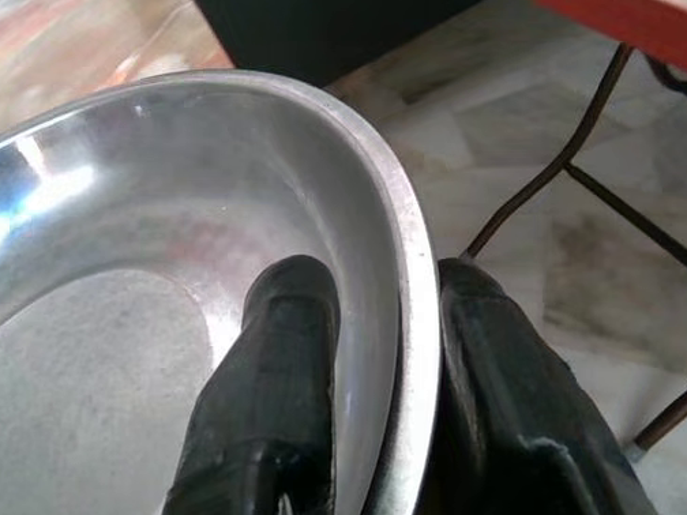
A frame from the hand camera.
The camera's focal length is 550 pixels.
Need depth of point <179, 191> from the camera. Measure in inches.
Approx. 6.3 in
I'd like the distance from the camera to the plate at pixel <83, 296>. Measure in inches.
Approx. 6.2 in
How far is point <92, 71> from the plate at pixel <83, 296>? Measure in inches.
Approx. 8.1 in
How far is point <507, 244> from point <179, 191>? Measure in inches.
Approx. 34.4 in
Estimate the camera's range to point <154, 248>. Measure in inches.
Approx. 6.3 in
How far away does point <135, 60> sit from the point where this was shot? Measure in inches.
Approx. 11.6 in
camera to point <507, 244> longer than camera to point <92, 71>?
Yes
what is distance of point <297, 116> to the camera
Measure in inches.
Approx. 5.0 in
